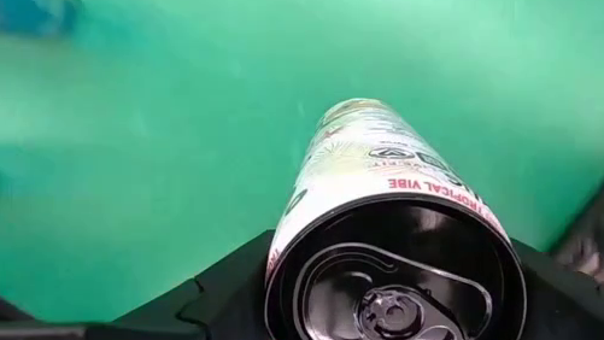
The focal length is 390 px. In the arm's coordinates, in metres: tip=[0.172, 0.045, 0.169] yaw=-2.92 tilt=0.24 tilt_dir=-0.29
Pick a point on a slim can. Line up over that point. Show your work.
Slim can: pixel (392, 246)
Where the gripper would land: (384, 248)
Offset right in the picture ~ 0.005 m
Offset up in the picture ~ 0.013 m
Picture right, in the arm's axes = (cos(yaw), sin(yaw)) = (cos(-2.92), sin(-2.92)) = (-0.976, -0.220)
Picture up, in the arm's axes = (-sin(yaw), cos(yaw)) = (0.220, -0.976)
Move = offset right * picture right + offset up * picture up = 0.005 * (-0.976, -0.220) + 0.013 * (0.220, -0.976) = (-0.002, -0.014) m
Target = tip + move = (0.172, 0.045) + (-0.002, -0.014) = (0.170, 0.031) m
Length of the move = sqrt((-0.002)**2 + (-0.014)**2) = 0.014 m
Lined up already (within 0.02 m)? 0.014 < 0.02, so yes
